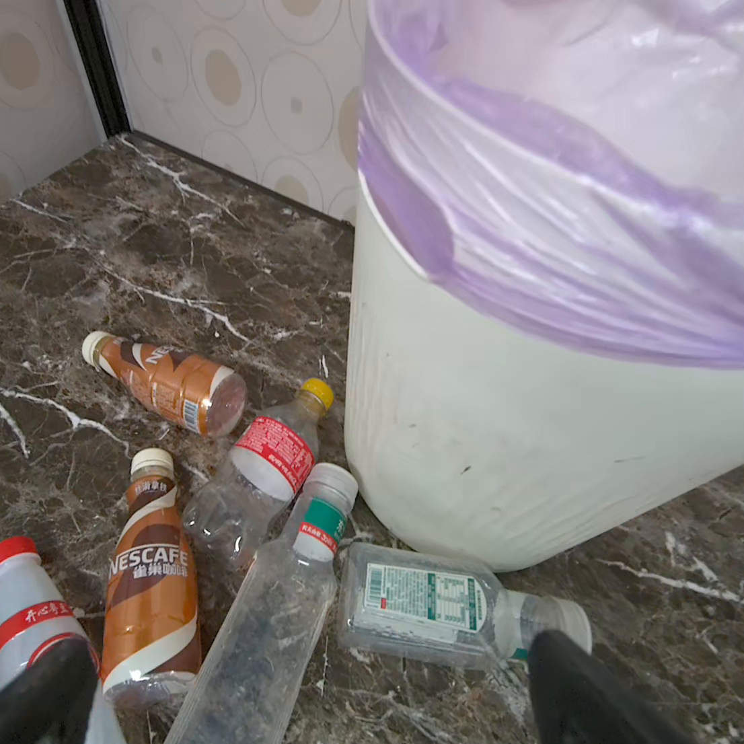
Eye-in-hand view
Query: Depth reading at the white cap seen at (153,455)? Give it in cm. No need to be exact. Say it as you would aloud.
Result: thirty-six centimetres
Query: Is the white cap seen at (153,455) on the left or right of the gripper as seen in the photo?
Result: left
